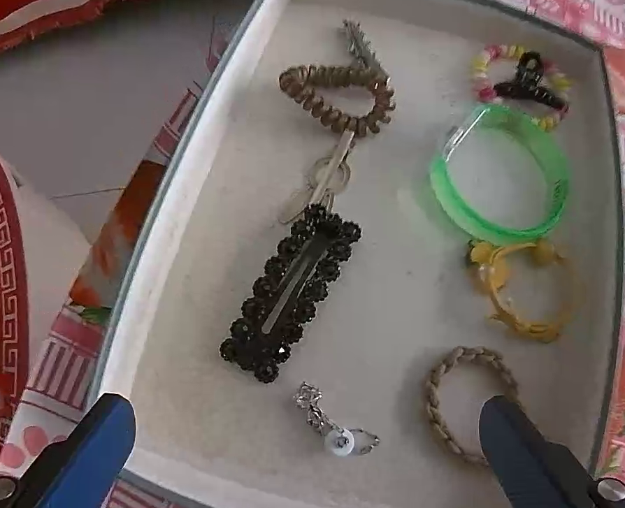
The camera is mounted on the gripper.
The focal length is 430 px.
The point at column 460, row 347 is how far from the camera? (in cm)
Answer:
That's 18.0 cm.
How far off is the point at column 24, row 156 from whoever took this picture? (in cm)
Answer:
That's 85.5 cm.
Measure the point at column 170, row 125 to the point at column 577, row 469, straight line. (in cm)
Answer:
My estimate is 22.1 cm.
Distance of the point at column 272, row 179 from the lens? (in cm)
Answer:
Depth: 21.0 cm.
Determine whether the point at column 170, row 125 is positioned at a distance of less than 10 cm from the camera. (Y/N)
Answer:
N.
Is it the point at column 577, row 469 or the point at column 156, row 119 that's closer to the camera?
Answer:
The point at column 577, row 469 is closer.
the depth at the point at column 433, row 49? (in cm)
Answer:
Around 23.6 cm.
